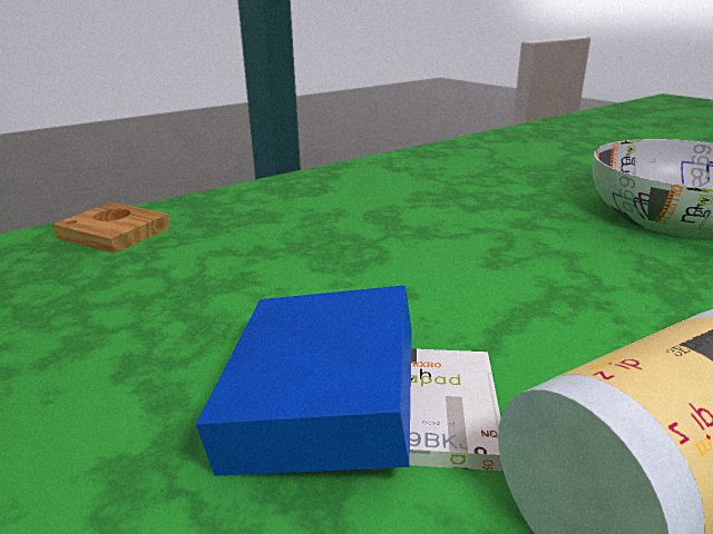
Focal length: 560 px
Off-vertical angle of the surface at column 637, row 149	5°
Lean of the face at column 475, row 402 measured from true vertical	90°
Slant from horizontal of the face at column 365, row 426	90°
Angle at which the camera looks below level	26°
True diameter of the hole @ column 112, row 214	3 cm
